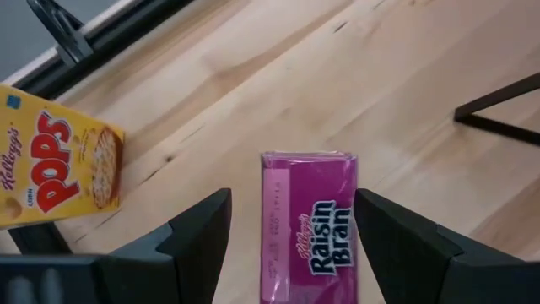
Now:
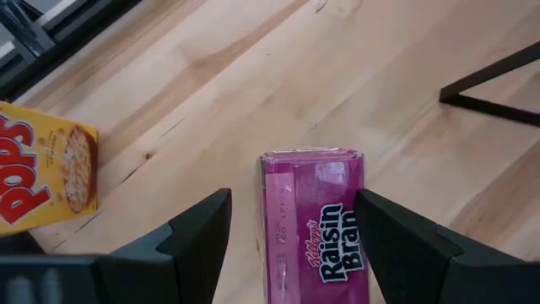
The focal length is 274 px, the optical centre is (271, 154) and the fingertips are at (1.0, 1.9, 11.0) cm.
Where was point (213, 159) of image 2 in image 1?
[231, 164]
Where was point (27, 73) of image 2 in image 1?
[66, 77]
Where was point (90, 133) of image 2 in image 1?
[118, 134]
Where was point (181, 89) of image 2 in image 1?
[204, 98]
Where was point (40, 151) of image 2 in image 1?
[75, 148]
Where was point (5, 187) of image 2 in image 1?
[43, 178]
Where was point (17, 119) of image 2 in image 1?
[58, 117]
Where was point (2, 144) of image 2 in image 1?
[44, 139]
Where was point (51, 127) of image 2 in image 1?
[85, 127]
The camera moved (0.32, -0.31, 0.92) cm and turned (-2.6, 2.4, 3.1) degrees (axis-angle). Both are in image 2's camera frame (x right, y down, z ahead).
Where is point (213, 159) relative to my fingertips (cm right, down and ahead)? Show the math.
Same point in image 1: (231, 164)
Lens distortion: small
With the camera's turn undone = (231, 164) rotated by (2.6, -2.4, -3.1) degrees = (220, 154)
Disparity in x = 220 − 213 = 7 px, too small to triangulate
Depth by eye ≈ 23.2 cm
Right of the camera = (x − centre x) × depth / focal length = (213 − 271) × 23.2 / 274 = -4.9 cm
Down from the camera = (y − centre y) × depth / focal length = (159 − 154) × 23.2 / 274 = 0.4 cm
From the fingertips = (right, down, depth) − fingertips = (-4.9, 0.4, 23.2) − (1.0, 1.9, 11.0) = (-5.9, -1.5, 12.2) cm
Between the fingers? no
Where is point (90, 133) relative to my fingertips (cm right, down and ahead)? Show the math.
Same point in image 1: (118, 134)
Lens distortion: small
With the camera's turn undone = (118, 134) rotated by (2.6, -2.4, -3.1) degrees = (101, 130)
Disparity in x = 101 − 90 = 11 px
Pixels from centre = 101 − 271 = -170 px
Depth = (focal length × move right − pixels from centre × move ahead) / disparity = (274 × 0.32 − (-170) × 0.92) / 11 = (87.68 − (-156.4)) / 11 = 244.08 / 11 = 22.2 cm
Right of the camera ≈ -14.9 cm
Down from the camera ≈ -1.7 cm
From the fingertips = (right, down, depth) − fingertips = (-14.9, -1.7, 22.2) − (1.0, 1.9, 11.0) = (-15.9, -3.6, 11.2) cm
Between the fingers? no
